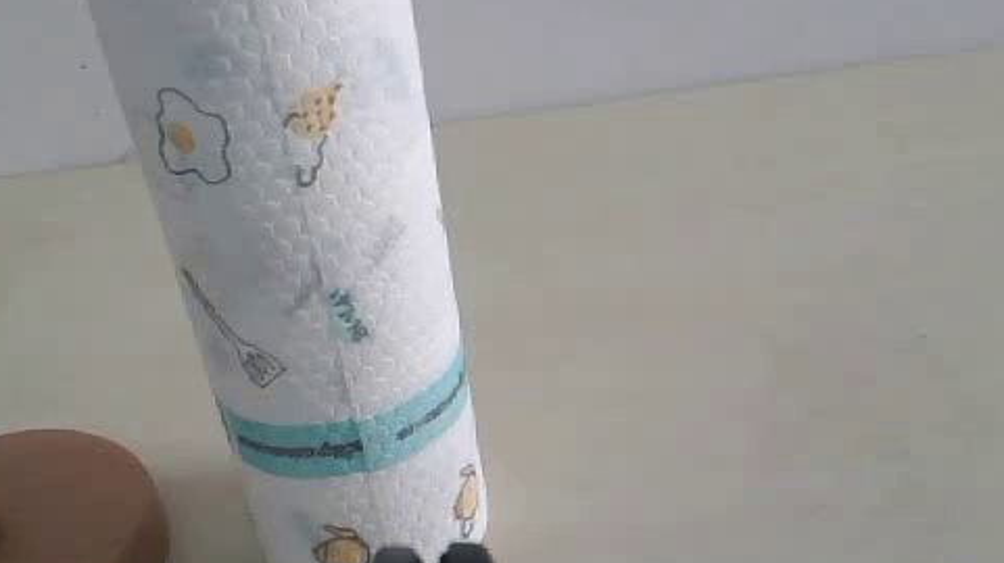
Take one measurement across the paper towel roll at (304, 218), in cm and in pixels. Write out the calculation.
Physical size ≈ 7.5 cm
Edge pixels: (173, 256), (434, 181)
Size in pixels = √((434 − 173)² + (256 − 181)²) = 272 px
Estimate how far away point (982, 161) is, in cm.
54.2
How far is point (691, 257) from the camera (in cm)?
50.5
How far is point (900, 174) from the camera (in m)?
0.544
